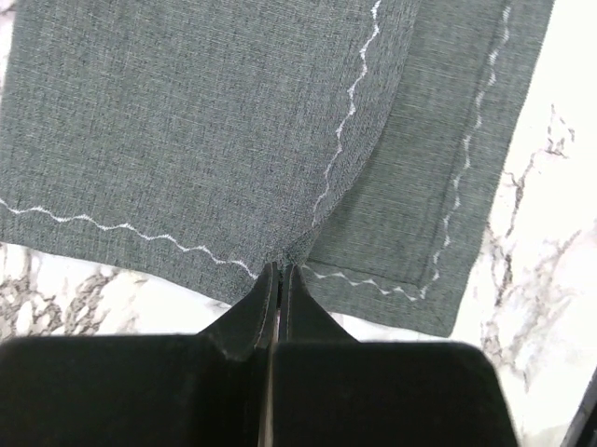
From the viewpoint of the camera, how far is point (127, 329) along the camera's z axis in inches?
8.85

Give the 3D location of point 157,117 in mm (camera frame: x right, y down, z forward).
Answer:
(-83, -64, 210)

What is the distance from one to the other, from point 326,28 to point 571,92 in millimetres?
136

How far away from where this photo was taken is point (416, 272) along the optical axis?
8.24 inches

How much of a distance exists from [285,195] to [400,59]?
96 millimetres

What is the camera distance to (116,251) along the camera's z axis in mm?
214

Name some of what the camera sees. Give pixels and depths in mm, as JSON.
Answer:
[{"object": "cloth", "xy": [187, 121], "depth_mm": 209}]

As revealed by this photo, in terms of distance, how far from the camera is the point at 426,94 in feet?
0.651

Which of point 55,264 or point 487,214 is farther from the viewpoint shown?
point 55,264

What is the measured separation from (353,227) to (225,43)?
0.126 meters

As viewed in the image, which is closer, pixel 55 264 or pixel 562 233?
pixel 562 233

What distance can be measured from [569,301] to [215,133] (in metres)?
0.223

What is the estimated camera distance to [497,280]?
20.7 centimetres

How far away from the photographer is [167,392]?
0.104 feet

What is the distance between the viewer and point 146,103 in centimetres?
20.9

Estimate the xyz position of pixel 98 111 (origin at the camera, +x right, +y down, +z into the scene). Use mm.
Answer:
(-118, -68, 211)

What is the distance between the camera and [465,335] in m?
0.212
